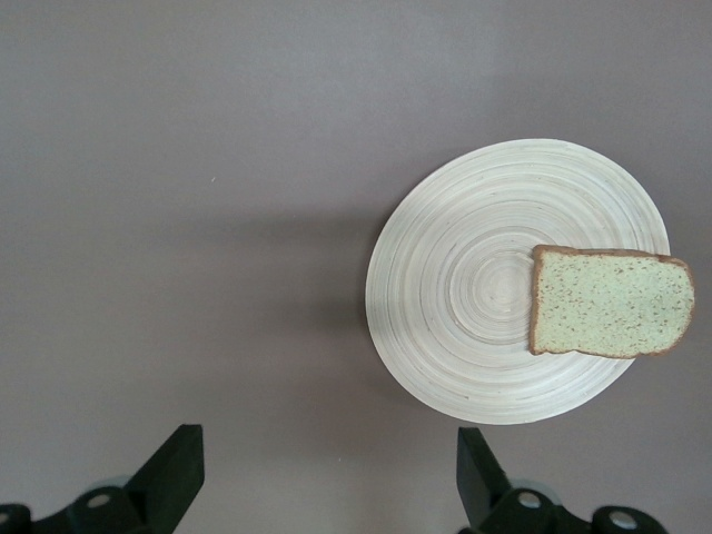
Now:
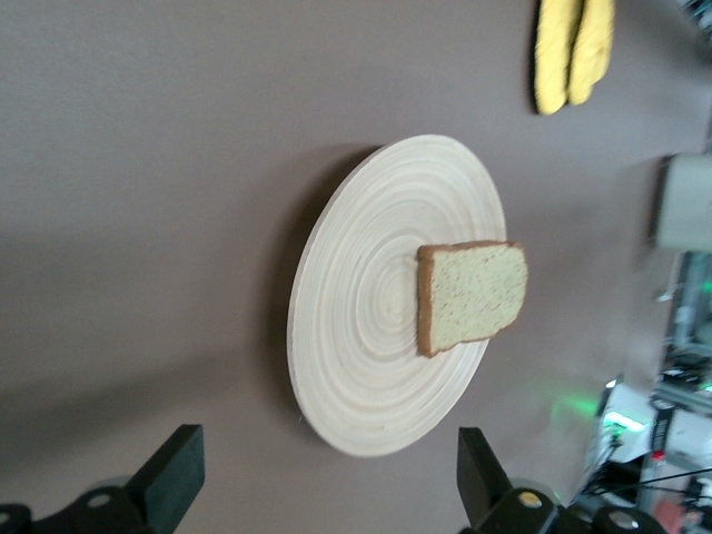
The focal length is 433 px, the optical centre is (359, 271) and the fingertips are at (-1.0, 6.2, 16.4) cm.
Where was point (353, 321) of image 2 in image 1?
[446, 298]
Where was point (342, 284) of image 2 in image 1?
[431, 263]
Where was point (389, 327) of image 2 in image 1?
[492, 314]
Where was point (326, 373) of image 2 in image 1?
[408, 331]
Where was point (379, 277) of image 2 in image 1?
[481, 266]
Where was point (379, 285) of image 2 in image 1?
[481, 273]
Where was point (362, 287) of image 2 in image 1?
[458, 271]
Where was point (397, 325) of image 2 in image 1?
[503, 314]
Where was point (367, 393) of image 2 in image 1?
[456, 362]
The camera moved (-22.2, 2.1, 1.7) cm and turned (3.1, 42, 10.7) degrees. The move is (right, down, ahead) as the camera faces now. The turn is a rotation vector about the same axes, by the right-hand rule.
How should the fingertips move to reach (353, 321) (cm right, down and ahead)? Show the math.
In image 1: (446, 298)
Lens distortion: small
Without the rotation = (446, 298) rotated by (-3.1, -42, -10.7) degrees = (111, 343)
Shift in x = 111 - 353 = -242 px
Pixels from centre = 111 - 359 = -248 px
Depth = (focal length * move right - pixels from centre * move ahead) / shift = (433 * (-22.2) - (-248) * 1.7) / (-242) = (-9612.6 - (-421.6)) / (-242) = -9191 / (-242) = 38.0 cm
Right of the camera = (x - centre x) * depth / focal length = (353 - 359) * 38.0 / 433 = -0.5 cm
Down from the camera = (y - centre y) * depth / focal length = (321 - 271) * 38.0 / 433 = 4.4 cm
Offset = (right, down, depth) - fingertips = (-0.5, 4.4, 38.0) - (-1.0, 6.2, 16.4) = (0.5, -1.8, 21.6) cm
Would the fingertips close on that exact spot? no
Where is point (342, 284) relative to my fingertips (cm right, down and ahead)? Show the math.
In image 1: (431, 263)
Lens distortion: small
Without the rotation = (431, 263) rotated by (-3.1, -42, -10.7) degrees = (84, 307)
Shift in x = 84 - 342 = -258 px
Pixels from centre = 84 - 359 = -275 px
Depth = (focal length * move right - pixels from centre * move ahead) / shift = (433 * (-22.2) - (-275) * 1.7) / (-258) = (-9612.6 - (-467.5)) / (-258) = -9145.1 / (-258) = 35.4 cm
Right of the camera = (x - centre x) * depth / focal length = (342 - 359) * 35.4 / 433 = -1.4 cm
Down from the camera = (y - centre y) * depth / focal length = (284 - 271) * 35.4 / 433 = 1.1 cm
Offset = (right, down, depth) - fingertips = (-1.4, 1.1, 35.4) - (-1.0, 6.2, 16.4) = (-0.4, -5.1, 19.0) cm
Would the fingertips close on that exact spot? no
